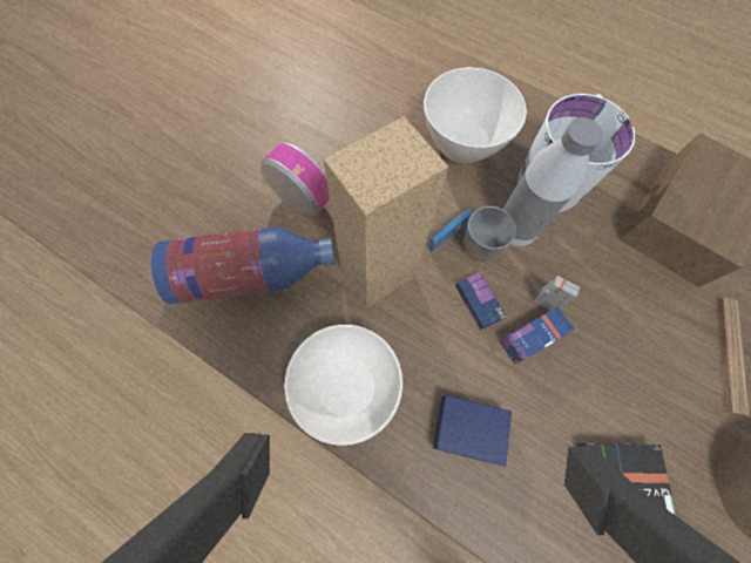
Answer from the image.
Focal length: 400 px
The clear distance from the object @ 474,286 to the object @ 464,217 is 0.05 m.
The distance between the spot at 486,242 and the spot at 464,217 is 0.04 m.
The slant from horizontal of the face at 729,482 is 90 degrees.
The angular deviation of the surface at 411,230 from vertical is 0 degrees.
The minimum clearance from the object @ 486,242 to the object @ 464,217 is 0.01 m.
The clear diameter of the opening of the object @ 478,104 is 0.12 m.
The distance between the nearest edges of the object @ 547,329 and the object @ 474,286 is 0.02 m.
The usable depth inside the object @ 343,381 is 0.04 m.
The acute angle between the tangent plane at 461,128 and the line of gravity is 90 degrees.
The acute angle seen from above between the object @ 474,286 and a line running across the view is 65 degrees.
